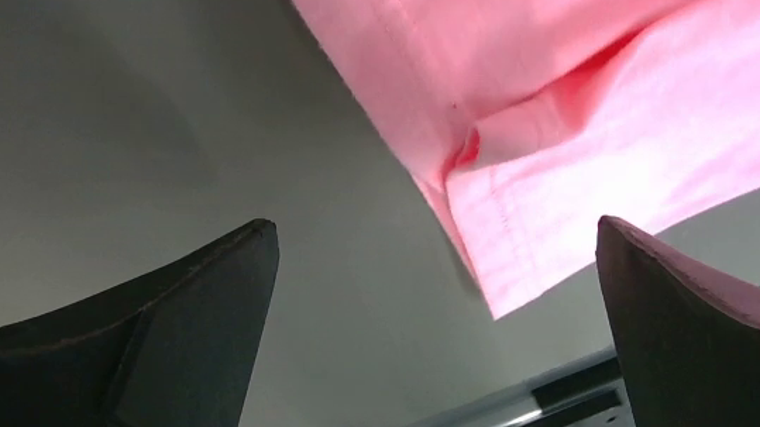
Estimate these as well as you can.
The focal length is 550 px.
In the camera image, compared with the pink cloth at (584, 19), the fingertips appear lower.
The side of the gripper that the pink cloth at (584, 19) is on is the right.
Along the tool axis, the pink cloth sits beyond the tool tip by 2.1 in.
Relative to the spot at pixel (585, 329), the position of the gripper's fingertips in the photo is higher.
